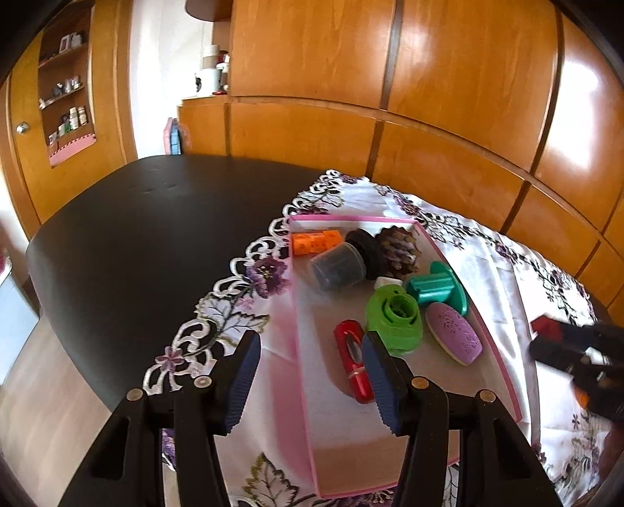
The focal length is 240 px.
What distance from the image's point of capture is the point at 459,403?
0.062 meters

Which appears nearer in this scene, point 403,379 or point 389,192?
point 403,379

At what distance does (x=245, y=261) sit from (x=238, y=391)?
0.704ft

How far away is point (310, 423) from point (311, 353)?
0.203 feet

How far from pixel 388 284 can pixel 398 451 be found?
0.150 m

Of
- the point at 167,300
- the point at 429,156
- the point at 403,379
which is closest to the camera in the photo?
the point at 403,379

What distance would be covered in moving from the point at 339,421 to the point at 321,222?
0.771ft

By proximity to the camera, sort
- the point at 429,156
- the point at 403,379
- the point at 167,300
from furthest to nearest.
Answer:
the point at 429,156
the point at 167,300
the point at 403,379

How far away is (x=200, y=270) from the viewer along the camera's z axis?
0.261 m

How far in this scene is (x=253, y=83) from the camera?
428 millimetres

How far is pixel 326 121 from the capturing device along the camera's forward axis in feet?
1.495

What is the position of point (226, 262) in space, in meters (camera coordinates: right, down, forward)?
(-0.100, -0.012, 0.274)

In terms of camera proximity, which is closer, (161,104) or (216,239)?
(216,239)

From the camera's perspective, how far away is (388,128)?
422 millimetres

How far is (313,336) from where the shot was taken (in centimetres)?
21.0

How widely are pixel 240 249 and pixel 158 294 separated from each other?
11.6 centimetres

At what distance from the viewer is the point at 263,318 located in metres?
0.222

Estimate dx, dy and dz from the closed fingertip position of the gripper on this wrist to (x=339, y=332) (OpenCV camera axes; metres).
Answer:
(0.024, 0.015, 0.064)

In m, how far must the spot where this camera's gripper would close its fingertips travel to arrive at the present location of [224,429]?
0.077

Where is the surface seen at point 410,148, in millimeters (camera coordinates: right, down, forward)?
(216, -268, 434)

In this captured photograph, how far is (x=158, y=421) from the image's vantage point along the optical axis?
2.27 inches

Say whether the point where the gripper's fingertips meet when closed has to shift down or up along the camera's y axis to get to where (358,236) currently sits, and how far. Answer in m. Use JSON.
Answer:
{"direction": "up", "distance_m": 0.071}

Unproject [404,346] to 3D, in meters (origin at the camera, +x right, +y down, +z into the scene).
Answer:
(0.077, 0.060, 0.180)

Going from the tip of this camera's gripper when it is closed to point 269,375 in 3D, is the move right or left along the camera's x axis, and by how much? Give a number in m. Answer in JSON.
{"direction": "left", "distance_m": 0.033}

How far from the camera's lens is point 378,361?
86 millimetres

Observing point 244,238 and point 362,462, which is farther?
point 244,238

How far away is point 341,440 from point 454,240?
1.169ft
